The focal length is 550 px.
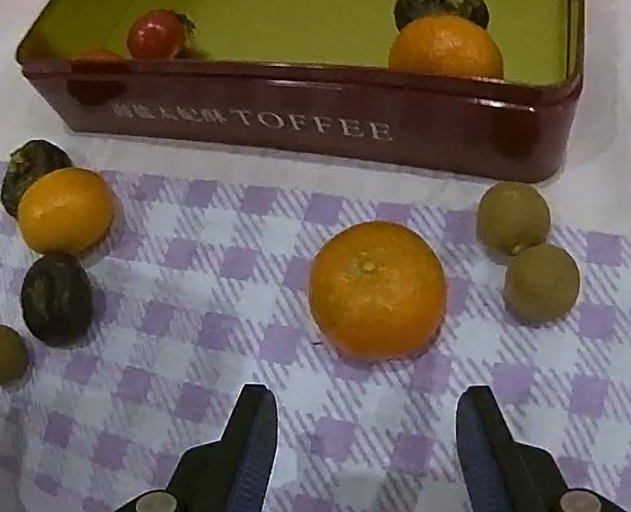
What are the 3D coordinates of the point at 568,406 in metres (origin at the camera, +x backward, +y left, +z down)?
(-0.154, -0.078, 0.047)

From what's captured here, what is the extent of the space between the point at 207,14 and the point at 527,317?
0.218 meters

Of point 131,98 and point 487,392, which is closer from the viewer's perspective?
point 487,392

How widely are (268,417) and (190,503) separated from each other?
3.2 cm

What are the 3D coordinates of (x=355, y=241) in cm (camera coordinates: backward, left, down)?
(-16.3, -1.2, -0.4)

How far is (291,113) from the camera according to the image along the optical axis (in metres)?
0.192

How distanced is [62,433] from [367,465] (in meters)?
0.118

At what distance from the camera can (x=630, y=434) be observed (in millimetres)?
146

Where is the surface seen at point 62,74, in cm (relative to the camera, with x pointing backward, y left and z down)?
(-20.9, 10.9, -7.7)

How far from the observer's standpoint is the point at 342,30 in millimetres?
239

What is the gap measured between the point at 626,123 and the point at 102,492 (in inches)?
9.65

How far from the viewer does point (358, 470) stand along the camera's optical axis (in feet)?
0.534

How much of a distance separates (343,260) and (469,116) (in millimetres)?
60

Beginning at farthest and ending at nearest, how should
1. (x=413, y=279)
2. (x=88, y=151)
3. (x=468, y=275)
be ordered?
(x=88, y=151)
(x=468, y=275)
(x=413, y=279)

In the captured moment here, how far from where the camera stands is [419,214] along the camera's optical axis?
193 mm

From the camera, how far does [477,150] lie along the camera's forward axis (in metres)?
0.179

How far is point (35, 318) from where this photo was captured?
192 mm

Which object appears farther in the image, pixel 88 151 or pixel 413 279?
pixel 88 151

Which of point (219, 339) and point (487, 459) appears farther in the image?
point (219, 339)

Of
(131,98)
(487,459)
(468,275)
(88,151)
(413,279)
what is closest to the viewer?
(487,459)

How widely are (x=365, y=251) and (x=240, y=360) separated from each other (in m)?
0.061

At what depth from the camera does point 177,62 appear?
0.595 ft

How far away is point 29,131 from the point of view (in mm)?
263
